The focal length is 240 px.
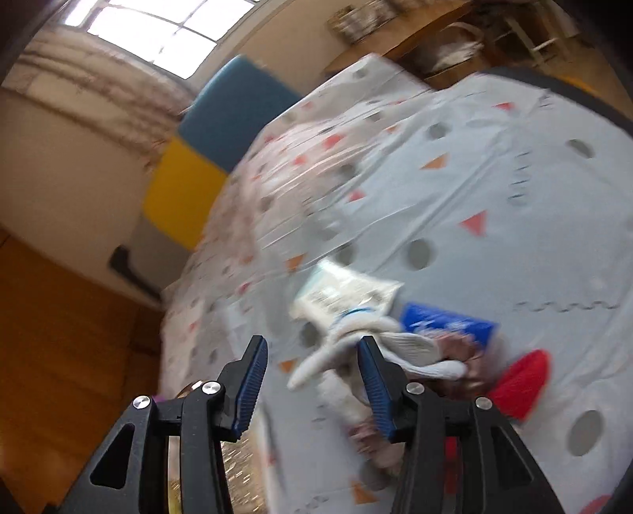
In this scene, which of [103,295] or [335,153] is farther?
[103,295]

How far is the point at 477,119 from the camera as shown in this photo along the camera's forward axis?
0.620ft

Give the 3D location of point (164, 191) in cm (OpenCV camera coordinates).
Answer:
(-59.5, -34.4, 81.2)

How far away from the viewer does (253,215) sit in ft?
1.333

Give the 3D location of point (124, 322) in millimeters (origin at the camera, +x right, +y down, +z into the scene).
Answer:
(-1273, 318, 1274)

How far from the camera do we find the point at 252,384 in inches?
3.45

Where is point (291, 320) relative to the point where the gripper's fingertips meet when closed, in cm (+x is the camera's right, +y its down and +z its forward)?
(-2.7, 2.2, 18.5)

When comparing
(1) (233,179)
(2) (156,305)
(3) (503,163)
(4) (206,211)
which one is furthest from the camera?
(2) (156,305)

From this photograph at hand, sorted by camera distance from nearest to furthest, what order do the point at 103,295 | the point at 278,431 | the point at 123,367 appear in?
the point at 278,431
the point at 123,367
the point at 103,295

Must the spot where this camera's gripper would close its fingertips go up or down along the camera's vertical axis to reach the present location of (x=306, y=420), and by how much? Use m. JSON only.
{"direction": "down", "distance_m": 0.120}

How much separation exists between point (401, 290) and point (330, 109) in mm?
483

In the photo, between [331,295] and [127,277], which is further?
[127,277]

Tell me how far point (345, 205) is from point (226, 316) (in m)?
0.288

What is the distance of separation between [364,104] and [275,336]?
0.488 metres

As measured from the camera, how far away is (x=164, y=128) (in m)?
0.760

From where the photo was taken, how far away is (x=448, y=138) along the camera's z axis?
22.0 centimetres

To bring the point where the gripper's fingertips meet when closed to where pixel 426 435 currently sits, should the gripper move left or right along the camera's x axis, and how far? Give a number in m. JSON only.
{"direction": "right", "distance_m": 0.031}

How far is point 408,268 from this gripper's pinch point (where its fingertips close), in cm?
13.2

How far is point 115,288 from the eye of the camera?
1351 mm

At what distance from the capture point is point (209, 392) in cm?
7.1

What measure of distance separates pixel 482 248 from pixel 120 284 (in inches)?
75.17

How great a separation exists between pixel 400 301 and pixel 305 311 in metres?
0.090

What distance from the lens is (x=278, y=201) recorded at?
358 mm

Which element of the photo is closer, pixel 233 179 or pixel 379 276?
pixel 379 276

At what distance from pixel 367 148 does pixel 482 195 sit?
0.215m

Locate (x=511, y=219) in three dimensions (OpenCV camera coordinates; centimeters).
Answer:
(16.7, -4.7, 14.7)

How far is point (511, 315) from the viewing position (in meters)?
0.129
